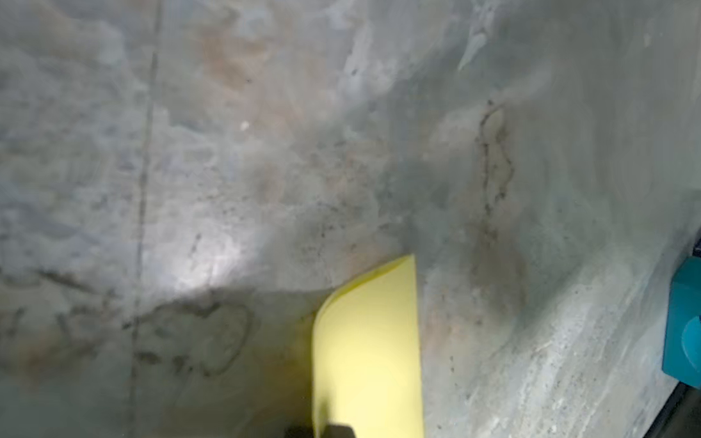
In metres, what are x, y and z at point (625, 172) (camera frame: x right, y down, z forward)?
(0.109, -0.018, 0.181)

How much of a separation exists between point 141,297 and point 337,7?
0.06 meters

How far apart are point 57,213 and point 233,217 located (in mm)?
27

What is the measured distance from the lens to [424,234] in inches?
4.35

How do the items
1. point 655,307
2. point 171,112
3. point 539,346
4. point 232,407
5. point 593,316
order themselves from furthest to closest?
point 655,307, point 593,316, point 539,346, point 232,407, point 171,112

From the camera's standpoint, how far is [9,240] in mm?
55

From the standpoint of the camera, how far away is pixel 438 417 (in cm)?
13.6

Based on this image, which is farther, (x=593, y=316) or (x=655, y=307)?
(x=655, y=307)

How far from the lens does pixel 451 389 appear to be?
13.7 cm

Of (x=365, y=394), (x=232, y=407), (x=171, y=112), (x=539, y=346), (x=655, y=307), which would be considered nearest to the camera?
(x=171, y=112)

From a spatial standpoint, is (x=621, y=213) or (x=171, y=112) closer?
(x=171, y=112)

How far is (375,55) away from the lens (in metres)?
0.09

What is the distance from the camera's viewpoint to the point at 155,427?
0.08m

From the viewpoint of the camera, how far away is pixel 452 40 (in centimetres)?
10.0

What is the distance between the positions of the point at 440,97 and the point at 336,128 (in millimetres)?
31

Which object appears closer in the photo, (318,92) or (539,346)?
(318,92)

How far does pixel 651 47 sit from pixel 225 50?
0.557ft

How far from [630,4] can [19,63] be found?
0.17 metres

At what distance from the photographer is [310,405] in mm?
99

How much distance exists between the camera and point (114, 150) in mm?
60

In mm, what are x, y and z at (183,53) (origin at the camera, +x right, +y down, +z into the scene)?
(-26, -24, 63)

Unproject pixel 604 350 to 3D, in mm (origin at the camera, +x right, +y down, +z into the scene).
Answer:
(120, 58, 218)

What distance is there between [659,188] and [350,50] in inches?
7.60
